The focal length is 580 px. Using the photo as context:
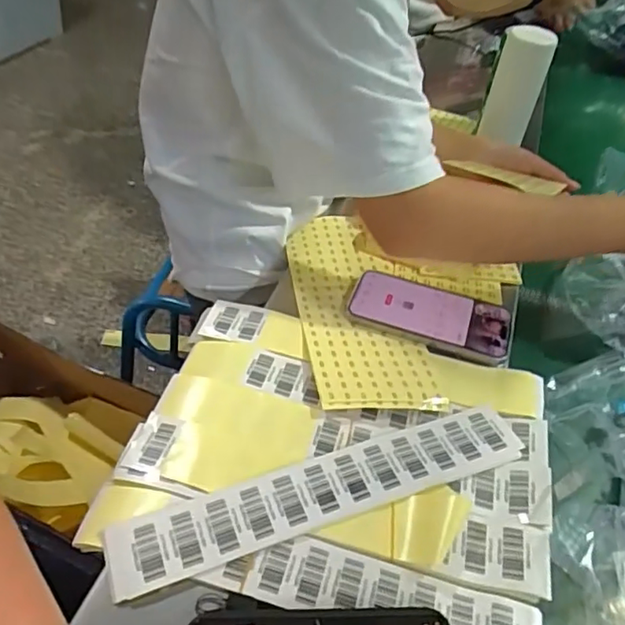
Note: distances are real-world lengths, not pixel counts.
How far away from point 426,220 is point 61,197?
161.8cm

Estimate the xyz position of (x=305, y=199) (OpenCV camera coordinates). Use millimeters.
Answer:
(-8, -129, 665)

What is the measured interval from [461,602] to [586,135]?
104.8 centimetres

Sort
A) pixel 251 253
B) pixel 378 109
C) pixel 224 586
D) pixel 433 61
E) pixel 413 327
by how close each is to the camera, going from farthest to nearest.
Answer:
pixel 433 61, pixel 251 253, pixel 413 327, pixel 378 109, pixel 224 586

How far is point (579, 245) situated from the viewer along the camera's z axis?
52.7 cm

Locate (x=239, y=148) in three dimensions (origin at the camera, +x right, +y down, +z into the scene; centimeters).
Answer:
(-7.7, -17.4, 61.7)

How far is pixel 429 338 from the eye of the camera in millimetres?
553

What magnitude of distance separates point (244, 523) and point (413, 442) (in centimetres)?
14.9

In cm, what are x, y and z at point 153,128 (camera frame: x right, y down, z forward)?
(-18.2, -21.0, 66.4)

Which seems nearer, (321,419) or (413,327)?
(321,419)

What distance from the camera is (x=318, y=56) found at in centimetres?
52.0

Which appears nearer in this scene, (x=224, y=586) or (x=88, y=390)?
(x=224, y=586)

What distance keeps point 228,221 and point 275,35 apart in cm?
20.5

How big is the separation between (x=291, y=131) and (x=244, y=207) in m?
0.12

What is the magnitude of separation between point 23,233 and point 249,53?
4.521 feet

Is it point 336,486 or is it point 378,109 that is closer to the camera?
point 336,486

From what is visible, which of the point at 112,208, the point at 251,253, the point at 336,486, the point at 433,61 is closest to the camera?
the point at 336,486

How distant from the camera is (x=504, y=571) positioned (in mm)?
402

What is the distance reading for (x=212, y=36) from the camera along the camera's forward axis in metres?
0.57

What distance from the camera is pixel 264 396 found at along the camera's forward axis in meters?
0.50

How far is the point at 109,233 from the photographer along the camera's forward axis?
1.72 m

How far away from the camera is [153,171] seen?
672 mm

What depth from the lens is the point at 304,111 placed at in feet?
1.82
